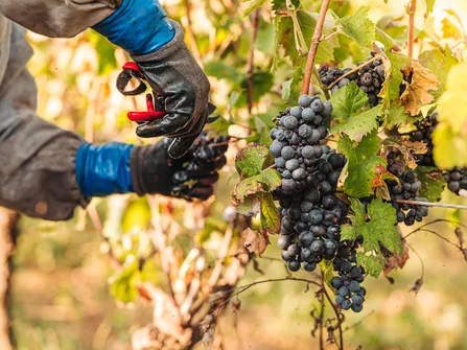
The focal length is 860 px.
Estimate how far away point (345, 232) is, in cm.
87.2
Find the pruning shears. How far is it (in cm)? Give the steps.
Pixel: (150, 98)
Edge pixels: (117, 77), (210, 122)
Apparent size = sqrt((210 - 117)^2 + (122 - 77)^2) = 103 px
Physical size ≈ 12.2 cm
Depth = focal length * physical size / apparent size = 860 * 12.2 / 103 = 101.9 cm
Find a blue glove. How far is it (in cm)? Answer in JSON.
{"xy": [162, 66], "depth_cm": 99.8}
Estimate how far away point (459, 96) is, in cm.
67.8
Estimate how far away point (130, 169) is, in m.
1.308
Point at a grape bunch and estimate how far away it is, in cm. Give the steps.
Pixel: (311, 193)
Edge pixels: (299, 99), (339, 304)
Apparent size = sqrt((339 - 299)^2 + (304 - 99)^2) = 209 px
Physical size ≈ 21.3 cm
Depth = focal length * physical size / apparent size = 860 * 21.3 / 209 = 87.6 cm
